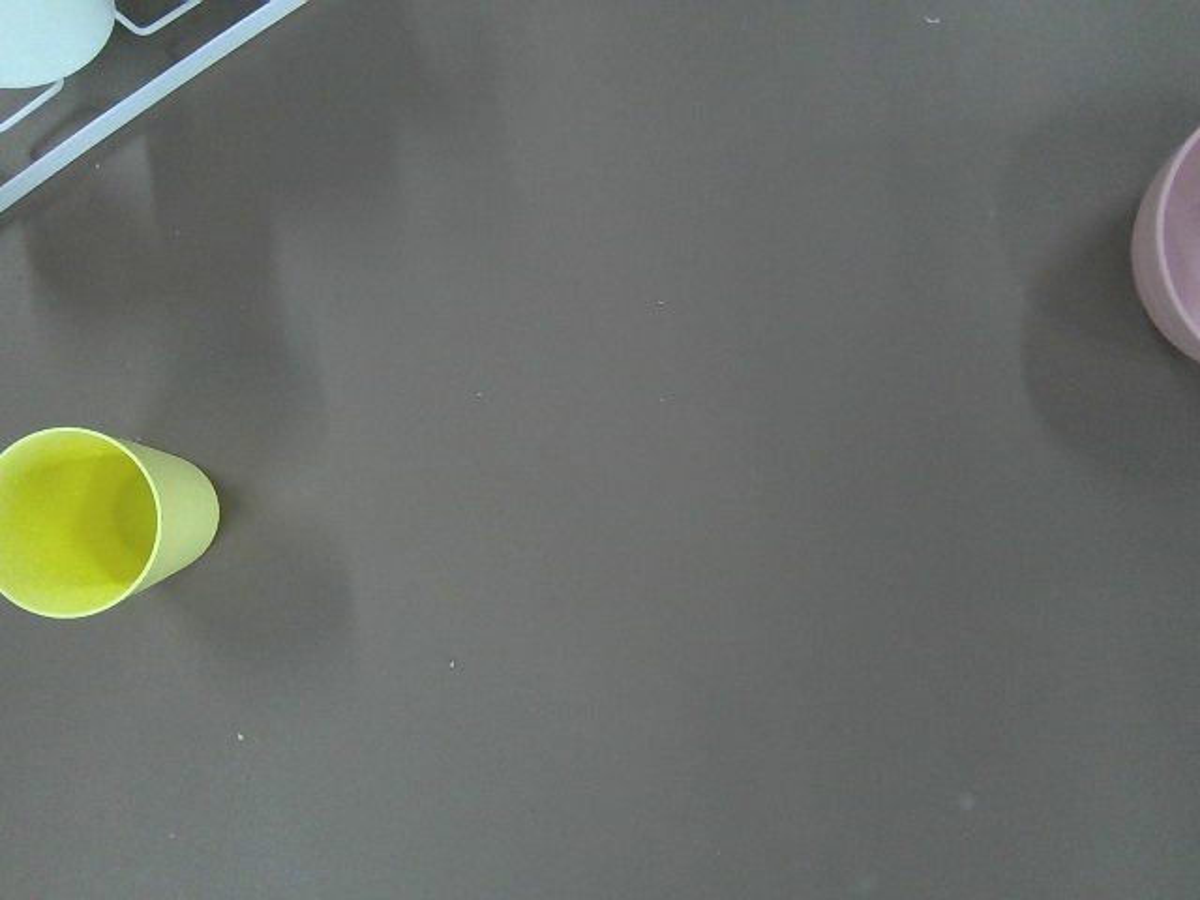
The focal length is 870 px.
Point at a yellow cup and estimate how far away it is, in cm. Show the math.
Position in the image: (105, 516)
Edge pixels: (109, 437), (109, 606)
Apparent size = 606 - 437 = 169 px
True size ≈ 7.4 cm
Depth = focal length · true size / apparent size = 870 · 7.4 / 169 = 38.1 cm
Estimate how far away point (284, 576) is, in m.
0.430
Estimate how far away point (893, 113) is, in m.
0.439
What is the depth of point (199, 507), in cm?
40.5
